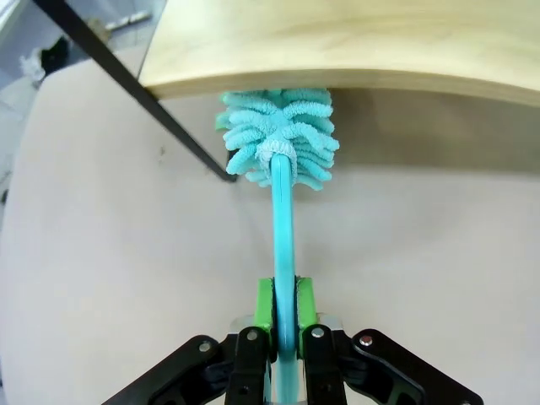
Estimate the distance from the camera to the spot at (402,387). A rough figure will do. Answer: 8 cm.
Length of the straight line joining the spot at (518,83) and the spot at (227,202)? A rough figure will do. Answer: 25 cm.
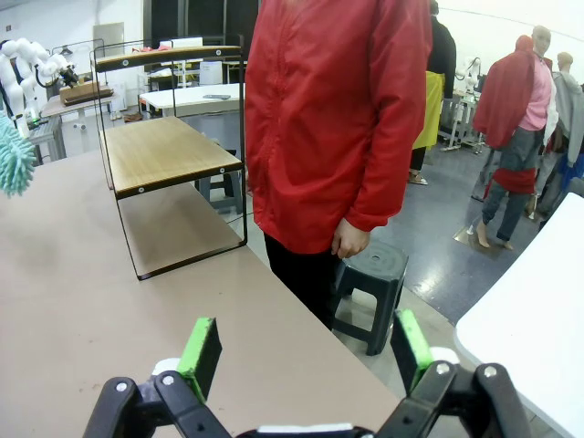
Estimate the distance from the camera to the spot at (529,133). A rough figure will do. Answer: 170 cm.
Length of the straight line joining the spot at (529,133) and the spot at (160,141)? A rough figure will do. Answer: 217 cm.
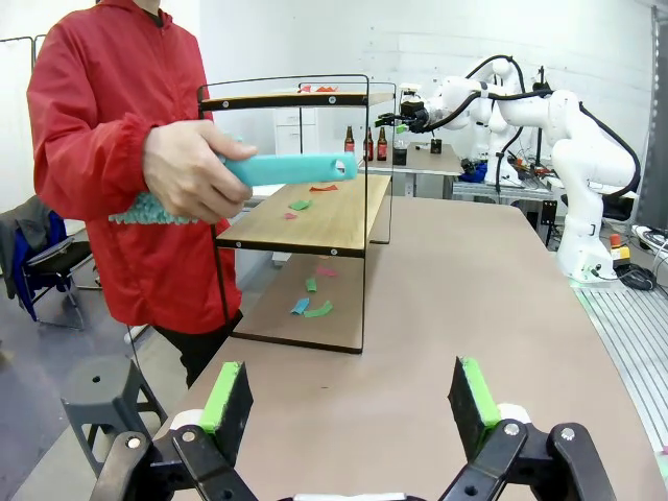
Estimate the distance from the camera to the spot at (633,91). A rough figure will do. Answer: 282 cm.
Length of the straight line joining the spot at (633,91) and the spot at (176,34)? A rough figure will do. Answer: 427 cm.
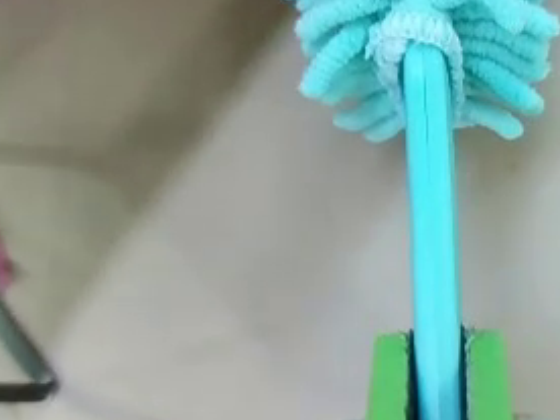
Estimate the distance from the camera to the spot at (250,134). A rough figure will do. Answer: 30 cm.
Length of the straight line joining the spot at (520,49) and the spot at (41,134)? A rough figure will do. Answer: 26 cm.
